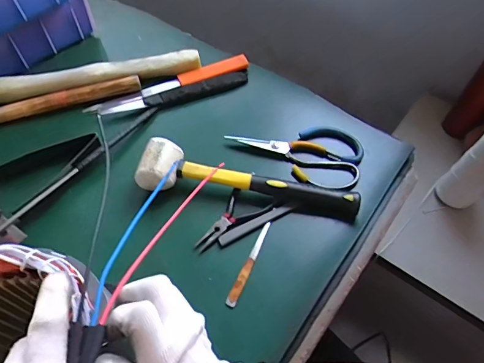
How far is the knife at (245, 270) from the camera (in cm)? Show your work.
Edge pixels: (268, 221), (228, 306)
Actual span across the view ≈ 11.1 cm
Span in pixels = √((268 − 228)² + (306 − 221)²) = 94 px
Focal length ≈ 380 px
Distance = focal length × actual span / span in pixels = 380 × 11.1 / 94 = 44.9 cm
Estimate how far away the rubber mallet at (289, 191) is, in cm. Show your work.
Edge pixels: (140, 159), (352, 219)
Actual span across the view ≈ 28.5 cm
Span in pixels = √((352 − 140)² + (219 − 159)²) = 220 px
Distance = focal length × actual span / span in pixels = 380 × 28.5 / 220 = 49.2 cm
